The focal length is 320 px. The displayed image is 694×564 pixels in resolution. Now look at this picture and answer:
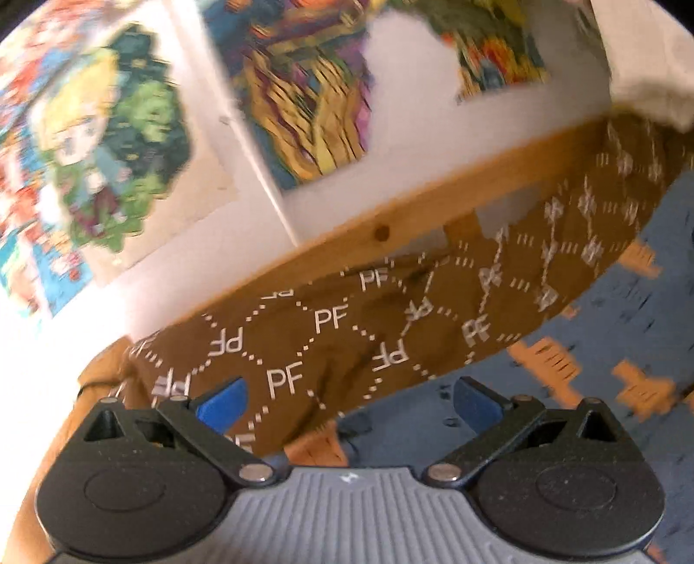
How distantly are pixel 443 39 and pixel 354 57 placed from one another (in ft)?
0.520

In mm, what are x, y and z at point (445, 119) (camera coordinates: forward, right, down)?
(435, 148, -283)

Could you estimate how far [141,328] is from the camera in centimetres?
48.7

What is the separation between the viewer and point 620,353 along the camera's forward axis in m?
0.183

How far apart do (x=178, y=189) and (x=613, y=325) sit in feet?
1.853

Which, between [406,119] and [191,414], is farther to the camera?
[406,119]

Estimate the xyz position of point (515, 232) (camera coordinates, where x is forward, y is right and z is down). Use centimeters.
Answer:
(36.5, 20.8, -8.5)

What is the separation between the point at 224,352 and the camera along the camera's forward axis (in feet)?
0.877

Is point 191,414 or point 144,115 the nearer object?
point 191,414

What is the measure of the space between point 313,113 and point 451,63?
0.245 metres

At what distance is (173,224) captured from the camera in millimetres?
439

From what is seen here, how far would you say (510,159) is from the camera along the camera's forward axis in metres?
0.398

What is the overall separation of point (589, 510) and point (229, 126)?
517 millimetres

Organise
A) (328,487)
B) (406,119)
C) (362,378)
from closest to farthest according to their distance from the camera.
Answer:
(328,487), (362,378), (406,119)

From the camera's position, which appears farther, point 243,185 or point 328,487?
point 243,185

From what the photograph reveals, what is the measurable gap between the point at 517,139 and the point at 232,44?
0.492m

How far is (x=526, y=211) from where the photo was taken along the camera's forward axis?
0.381 m

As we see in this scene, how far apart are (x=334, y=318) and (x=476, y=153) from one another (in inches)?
14.54

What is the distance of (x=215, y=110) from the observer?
1.273 feet

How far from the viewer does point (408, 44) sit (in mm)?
385

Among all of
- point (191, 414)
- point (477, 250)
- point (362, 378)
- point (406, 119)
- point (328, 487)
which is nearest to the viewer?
point (328, 487)

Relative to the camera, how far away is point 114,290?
1.503 feet

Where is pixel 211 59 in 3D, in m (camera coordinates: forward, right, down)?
(0.356, -0.213, -0.367)
